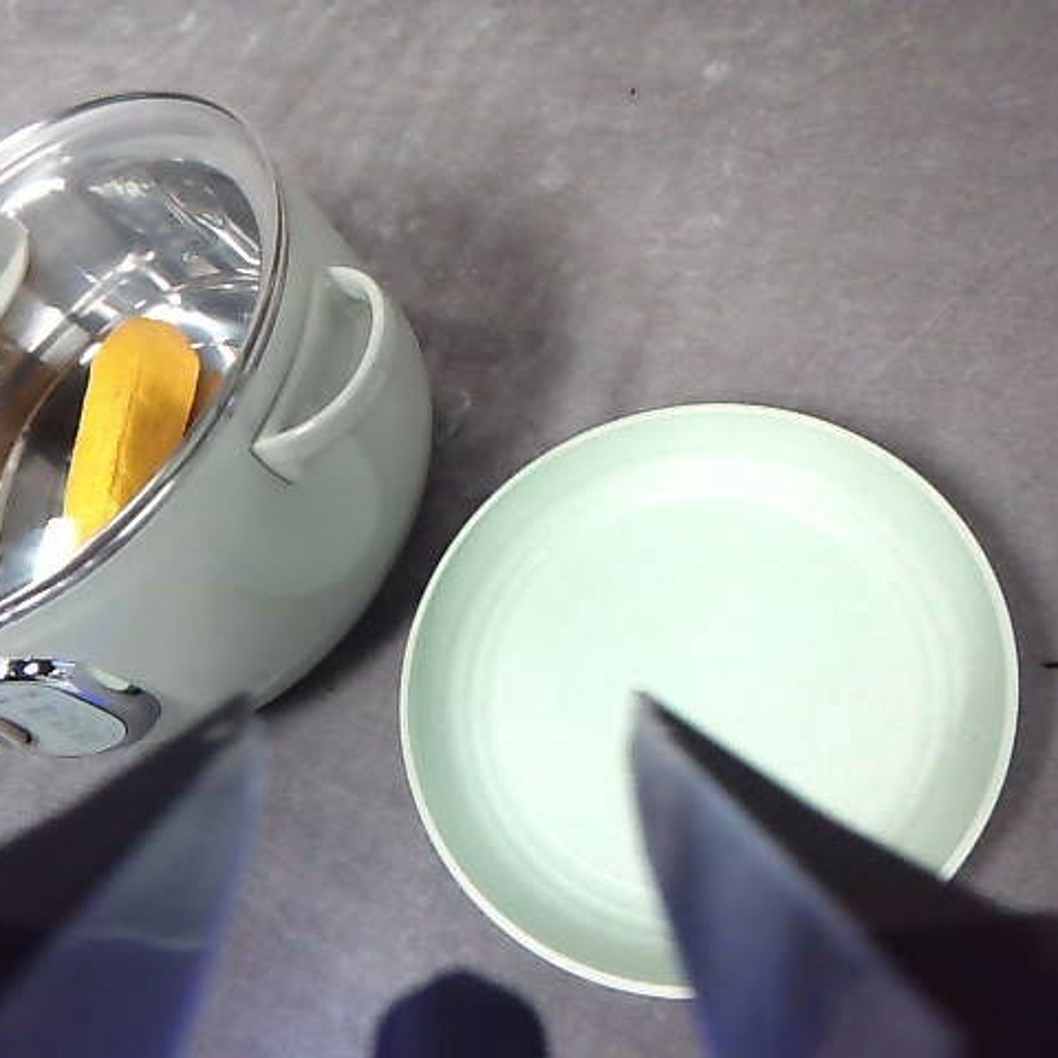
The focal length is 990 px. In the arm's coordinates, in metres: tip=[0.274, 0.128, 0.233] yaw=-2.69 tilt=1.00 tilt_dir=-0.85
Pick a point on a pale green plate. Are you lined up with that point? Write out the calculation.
Pale green plate: pixel (743, 563)
Where the gripper would land if lowered vertically: (707, 978)
Error right in the image ≈ 0.033 m
Error up in the image ≈ 0.133 m
Image right, in the arm's axes = (cos(yaw), sin(yaw)) = (cos(-2.69), sin(-2.69)) = (-0.900, -0.436)
Image up, in the arm's axes = (-sin(yaw), cos(yaw)) = (0.436, -0.900)
Move = error right · image right + error up · image up = 0.033 · (-0.900, -0.436) + 0.133 · (0.436, -0.900) = (0.028, -0.134) m
Goal = tip + move = (0.274, 0.128) + (0.028, -0.134) = (0.302, -0.006) m
Distance to move = √(0.028² + (-0.134)²) = 0.137 m
Lined up (within 0.02 m)? 0.137 ≥ 0.02, so no
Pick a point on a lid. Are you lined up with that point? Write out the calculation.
Lid: pixel (38, 342)
Where the gripper would land if lowered vertically: (707, 978)
Error right in the image ≈ -0.256 m
Error up in the image ≈ 0.271 m
Image right, in the arm's axes = (cos(yaw), sin(yaw)) = (cos(-2.69), sin(-2.69)) = (-0.900, -0.436)
Image up, in the arm's axes = (-sin(yaw), cos(yaw)) = (0.436, -0.900)
Move = error right · image right + error up · image up = -0.256 · (-0.900, -0.436) + 0.271 · (0.436, -0.900) = (0.349, -0.132) m
Goal = tip + move = (0.274, 0.128) + (0.349, -0.132) = (0.623, -0.004) m
Distance to move = √(0.349² + (-0.132)²) = 0.373 m
Lined up (within 0.02 m)? 0.373 ≥ 0.02, so no
